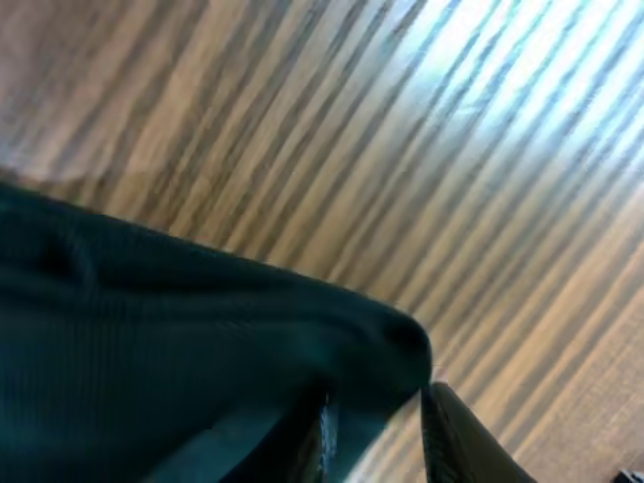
Q1. Is the black fabric at x=134, y=334 on the gripper's right or left side?
A1. Left.

